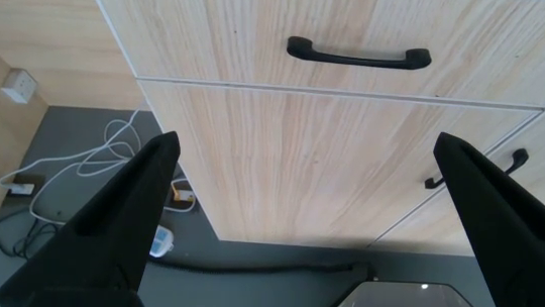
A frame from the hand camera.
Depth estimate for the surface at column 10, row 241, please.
About 989 mm.
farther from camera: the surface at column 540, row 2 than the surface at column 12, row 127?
No.
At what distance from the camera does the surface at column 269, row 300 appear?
About 932 mm.
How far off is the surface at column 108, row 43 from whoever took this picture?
About 923 mm.
